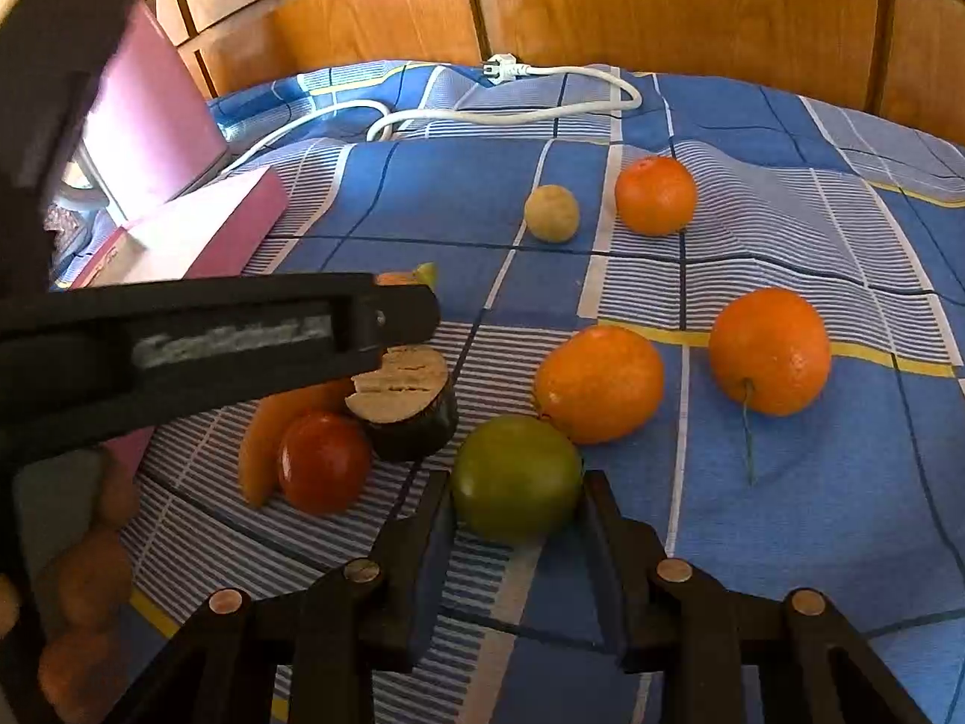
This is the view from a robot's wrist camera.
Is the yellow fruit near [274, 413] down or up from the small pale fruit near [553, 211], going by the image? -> Down
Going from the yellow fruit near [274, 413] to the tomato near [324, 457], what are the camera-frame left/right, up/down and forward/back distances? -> Right: 24 mm; down: 10 mm; back: 13 mm
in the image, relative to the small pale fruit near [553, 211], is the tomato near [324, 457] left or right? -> Left
